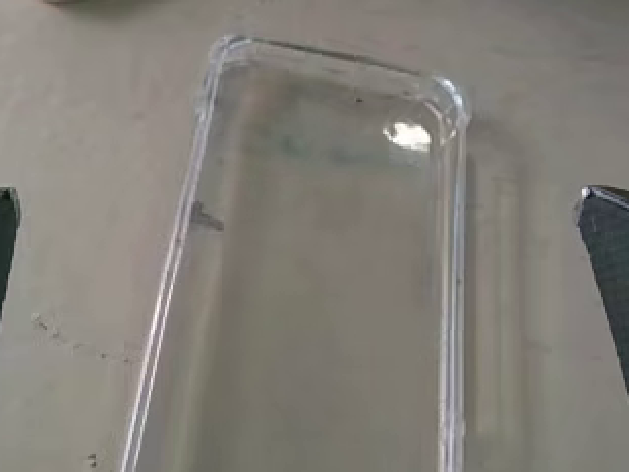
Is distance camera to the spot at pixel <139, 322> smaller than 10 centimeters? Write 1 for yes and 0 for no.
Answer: 0
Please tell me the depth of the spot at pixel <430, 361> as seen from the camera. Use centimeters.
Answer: Approximately 16.8 centimeters.
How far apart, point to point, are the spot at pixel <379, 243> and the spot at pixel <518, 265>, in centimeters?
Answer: Approximately 3.1 centimeters.
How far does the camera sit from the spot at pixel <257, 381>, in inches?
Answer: Approximately 6.2 inches.
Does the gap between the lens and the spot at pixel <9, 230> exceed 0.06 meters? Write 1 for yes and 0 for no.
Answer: 1
